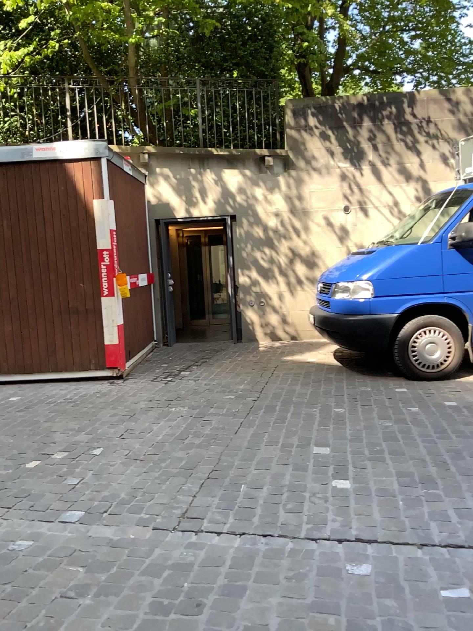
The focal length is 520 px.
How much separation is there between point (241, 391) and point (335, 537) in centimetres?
253

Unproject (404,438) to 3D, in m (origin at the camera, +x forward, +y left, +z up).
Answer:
(3.36, -1.07, -0.80)

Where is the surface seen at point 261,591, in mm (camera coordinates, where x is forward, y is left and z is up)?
(1858, -84, -988)

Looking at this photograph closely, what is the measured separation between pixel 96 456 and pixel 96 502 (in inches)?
26.5

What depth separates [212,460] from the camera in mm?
3164

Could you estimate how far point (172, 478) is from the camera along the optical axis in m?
2.94

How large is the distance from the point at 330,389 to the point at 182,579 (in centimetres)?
291

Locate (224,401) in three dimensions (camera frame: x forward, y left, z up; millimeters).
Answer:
(4441, 113, -748)

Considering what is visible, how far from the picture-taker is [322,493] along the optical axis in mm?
2662

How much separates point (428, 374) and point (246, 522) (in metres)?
3.10

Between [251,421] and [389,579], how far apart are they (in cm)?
203

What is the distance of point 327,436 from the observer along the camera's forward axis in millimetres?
3480

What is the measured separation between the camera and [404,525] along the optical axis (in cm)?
232

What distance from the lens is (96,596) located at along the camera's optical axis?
1.86m

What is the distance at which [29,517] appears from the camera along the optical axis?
2.56 meters

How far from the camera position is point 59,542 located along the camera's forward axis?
90.2 inches

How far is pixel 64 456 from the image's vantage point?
3.36 meters
